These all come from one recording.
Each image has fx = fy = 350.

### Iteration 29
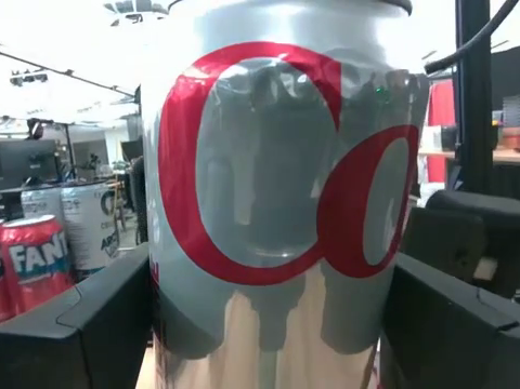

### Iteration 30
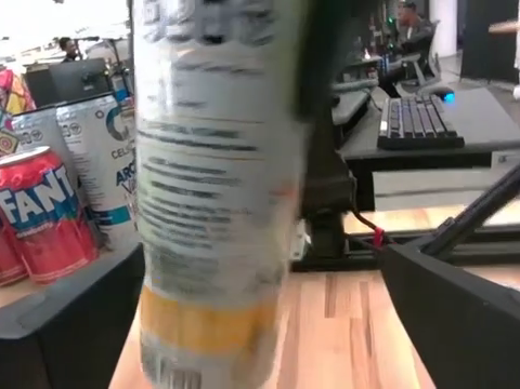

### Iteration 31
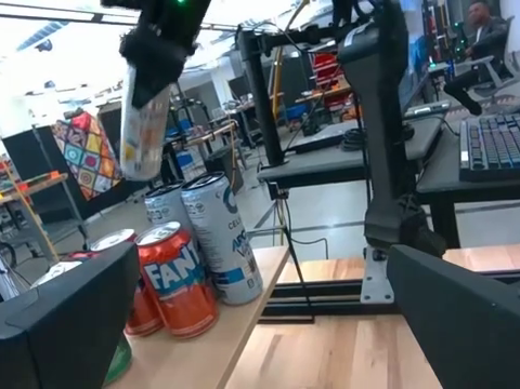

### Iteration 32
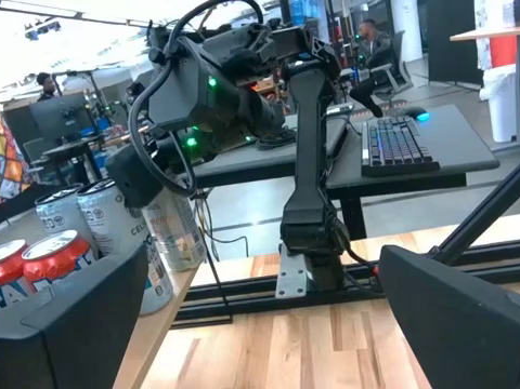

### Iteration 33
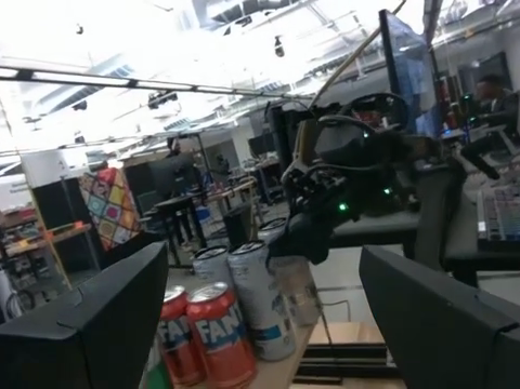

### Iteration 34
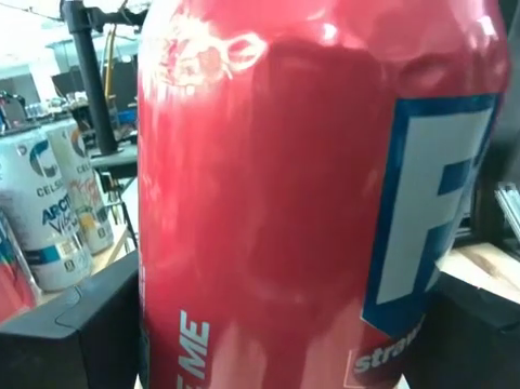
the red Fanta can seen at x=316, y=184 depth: 5.2 centimeters
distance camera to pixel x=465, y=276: 49.8 centimeters
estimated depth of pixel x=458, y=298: 7.2 centimeters
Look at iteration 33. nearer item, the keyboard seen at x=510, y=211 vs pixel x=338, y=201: Pixel x=338, y=201
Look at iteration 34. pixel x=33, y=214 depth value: 29.6 centimeters
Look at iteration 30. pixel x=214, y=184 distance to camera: 9.8 centimeters
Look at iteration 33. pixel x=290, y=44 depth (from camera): 479.5 centimeters
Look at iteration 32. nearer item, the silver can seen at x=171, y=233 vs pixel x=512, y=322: Pixel x=512, y=322
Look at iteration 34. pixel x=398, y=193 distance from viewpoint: 5.5 centimeters
